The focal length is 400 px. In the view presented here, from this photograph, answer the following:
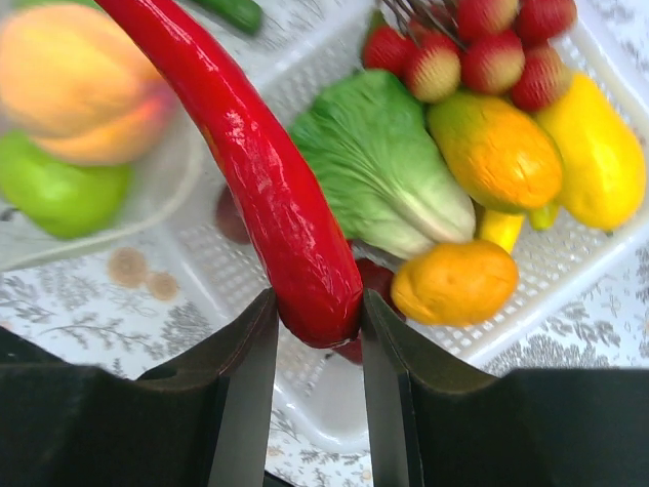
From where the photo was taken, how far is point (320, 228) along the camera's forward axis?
0.138 metres

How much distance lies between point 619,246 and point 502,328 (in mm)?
102

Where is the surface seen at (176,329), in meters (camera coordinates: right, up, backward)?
(-0.147, -0.086, -0.400)

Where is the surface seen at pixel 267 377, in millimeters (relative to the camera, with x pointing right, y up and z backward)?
(-16, -38, -113)

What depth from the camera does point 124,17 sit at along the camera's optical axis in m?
0.125

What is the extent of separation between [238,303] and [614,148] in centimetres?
29.1

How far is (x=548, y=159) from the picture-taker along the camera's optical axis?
255mm

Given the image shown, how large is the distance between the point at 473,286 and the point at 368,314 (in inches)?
7.03

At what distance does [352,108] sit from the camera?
287mm

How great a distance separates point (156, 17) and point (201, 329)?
1.066ft

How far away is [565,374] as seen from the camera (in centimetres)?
3.3

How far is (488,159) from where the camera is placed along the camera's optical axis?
0.260m

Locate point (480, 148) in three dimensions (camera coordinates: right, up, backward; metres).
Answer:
(0.102, 0.062, -0.264)

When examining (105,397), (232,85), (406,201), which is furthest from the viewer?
(406,201)

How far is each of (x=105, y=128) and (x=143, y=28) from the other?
90 millimetres

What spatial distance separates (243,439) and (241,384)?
13 mm

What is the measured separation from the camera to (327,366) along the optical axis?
0.350 m

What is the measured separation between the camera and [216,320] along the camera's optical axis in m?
0.292

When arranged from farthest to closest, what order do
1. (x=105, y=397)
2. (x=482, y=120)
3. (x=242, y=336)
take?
(x=482, y=120), (x=242, y=336), (x=105, y=397)

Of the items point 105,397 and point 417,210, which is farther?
point 417,210

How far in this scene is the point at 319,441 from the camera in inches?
11.50

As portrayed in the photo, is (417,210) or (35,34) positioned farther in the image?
(417,210)

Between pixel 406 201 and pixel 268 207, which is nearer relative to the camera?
pixel 268 207
